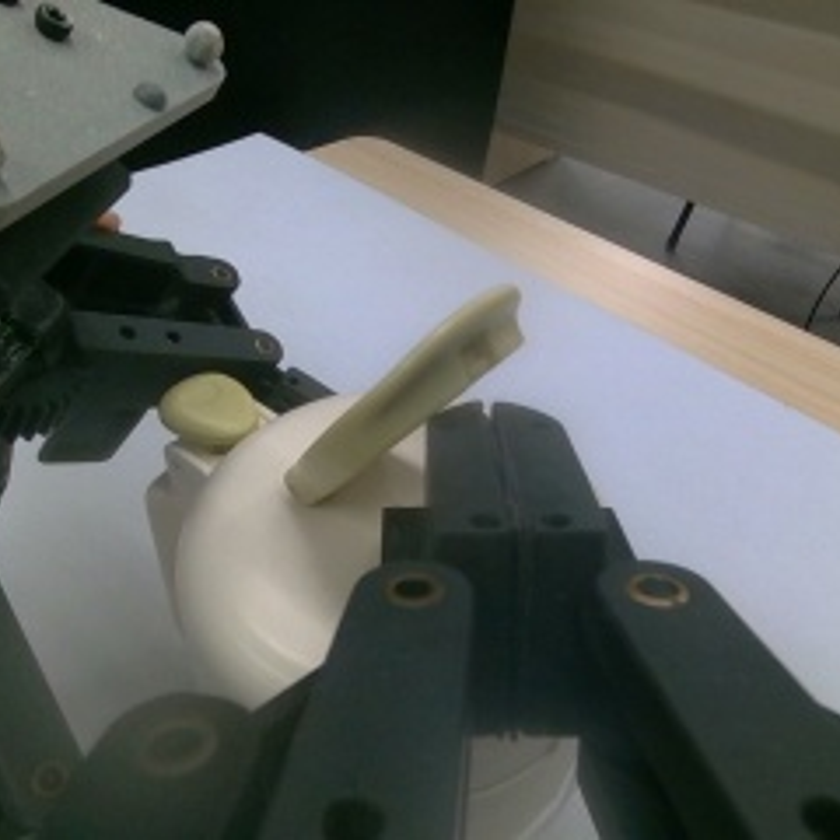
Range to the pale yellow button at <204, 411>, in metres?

0.16 metres

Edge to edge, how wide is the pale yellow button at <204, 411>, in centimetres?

2 centimetres

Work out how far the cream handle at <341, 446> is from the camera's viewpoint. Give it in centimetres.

12 centimetres

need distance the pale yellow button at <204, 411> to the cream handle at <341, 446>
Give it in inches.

2 inches

